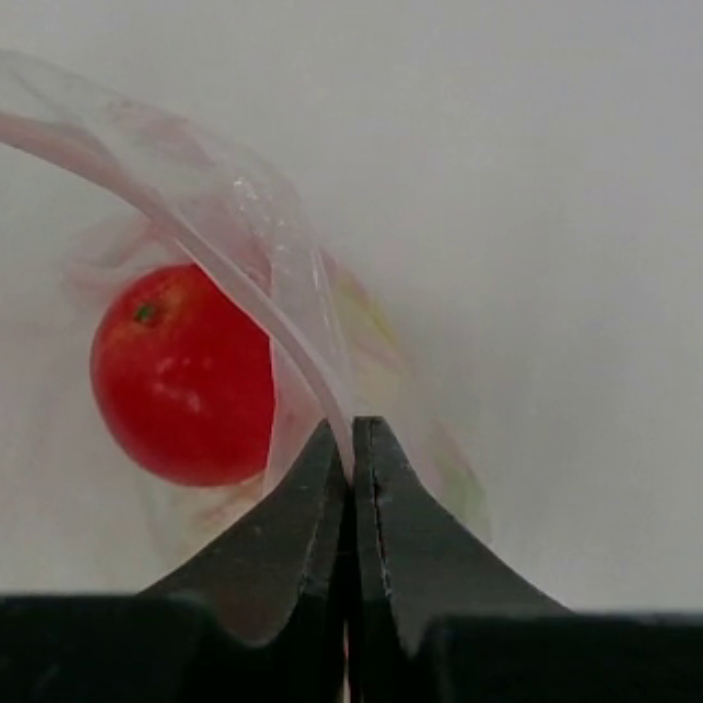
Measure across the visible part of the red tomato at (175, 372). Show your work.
True size ≈ 7.5 cm
Endpoints: (109, 306), (264, 461)
Size in the image = √((264 − 109)² + (461 − 306)²) = 219 px
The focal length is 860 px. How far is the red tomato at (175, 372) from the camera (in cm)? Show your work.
Depth = focal length × true size ÷ size in the image = 860 × 7.5 ÷ 219 = 29.5 cm
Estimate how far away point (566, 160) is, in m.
0.444
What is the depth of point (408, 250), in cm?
42.5
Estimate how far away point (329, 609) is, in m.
0.078
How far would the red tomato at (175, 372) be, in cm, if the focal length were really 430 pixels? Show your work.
Depth = focal length × true size ÷ size in the image = 430 × 7.5 ÷ 219 = 14.7 cm
